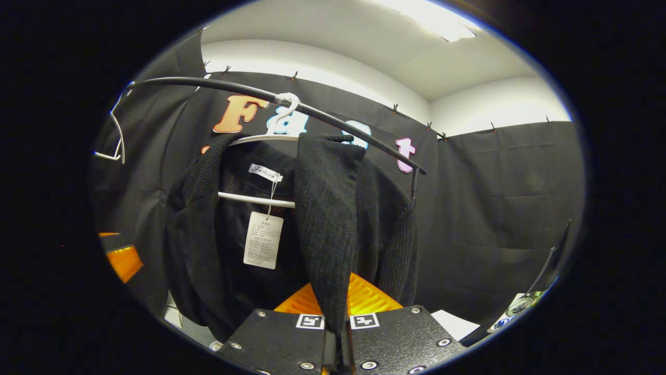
Query: How far into the scene is pixel (249, 103), counting from the camera? Answer in m. Leave out the unit.
Result: 0.809
Query: camera to pixel (374, 84) distance pls
Answer in m. Leave out the unit.
Result: 1.743
Query: Depth reading at pixel (360, 284)? Answer in m. Leave out the unit.
Result: 0.106
Query: i need the depth for pixel (446, 205)
Answer in m. Leave out the unit.
Result: 1.100
Query: In the actual world, pixel (360, 284) is how far from pixel (374, 84)? Answer in m. Leave out the unit.
Result: 2.412
Query: How much distance lies between pixel (278, 161) and pixel (249, 103), point to point? Answer in m. Leave out the unit.
Result: 0.892
Query: Judging from the image, how far is pixel (377, 312) from pixel (446, 205)? Answer in m. Leave out the unit.
Result: 1.342
